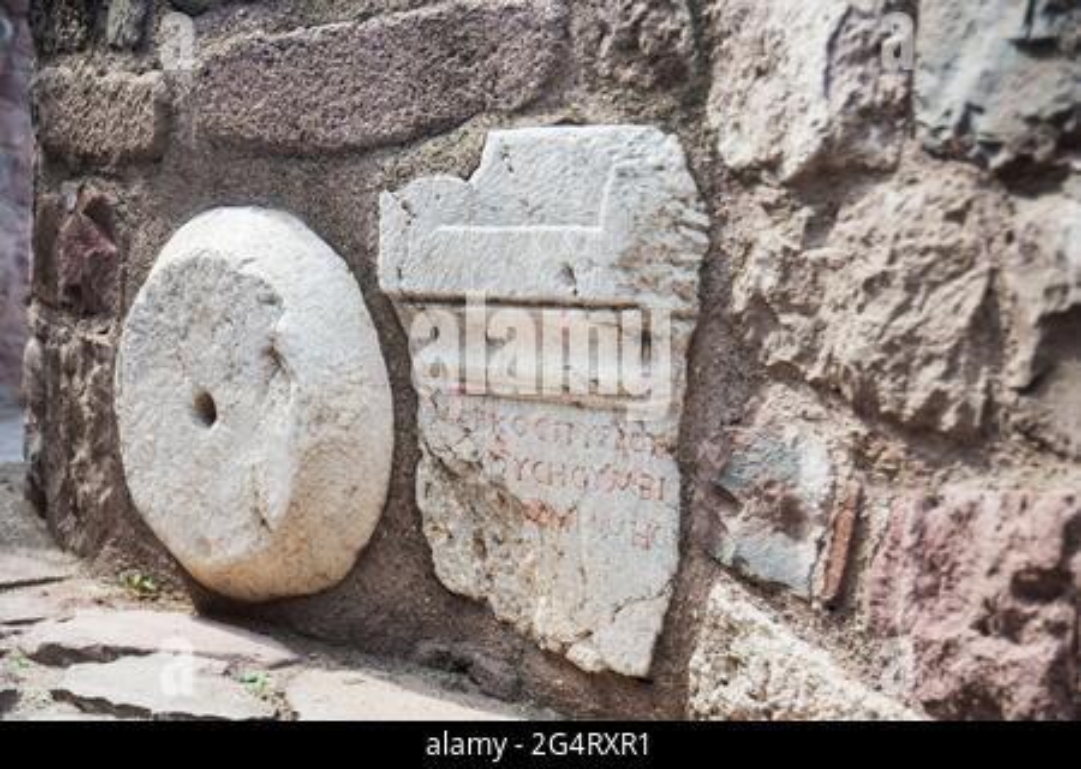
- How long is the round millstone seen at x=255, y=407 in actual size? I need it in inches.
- Roughly 19.2 inches at its longest.
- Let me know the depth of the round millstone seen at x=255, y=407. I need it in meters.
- That's 2.465 meters.
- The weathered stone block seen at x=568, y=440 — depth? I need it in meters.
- Maybe 2.277 meters.
